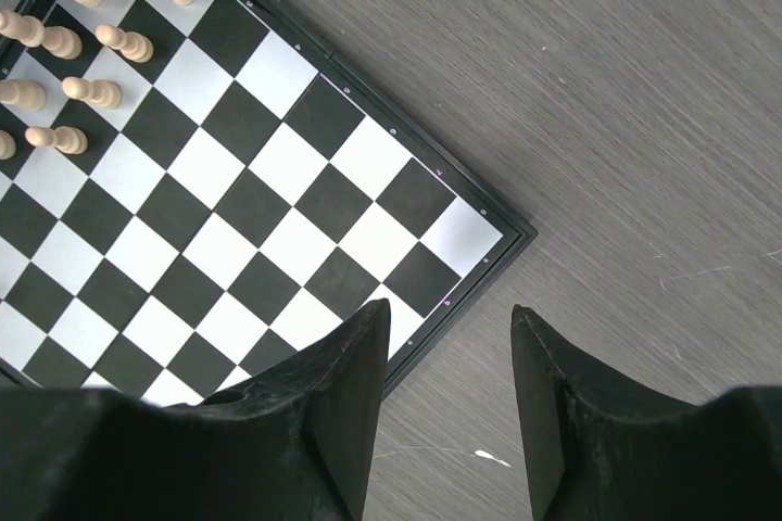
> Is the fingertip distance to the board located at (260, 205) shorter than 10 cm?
no
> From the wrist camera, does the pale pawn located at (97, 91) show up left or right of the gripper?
Left, as far as I can tell.
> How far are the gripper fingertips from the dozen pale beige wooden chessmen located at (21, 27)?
The fingertips are 28.1 cm from the dozen pale beige wooden chessmen located at (21, 27).
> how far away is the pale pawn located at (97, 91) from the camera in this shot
Around 26.7 cm.
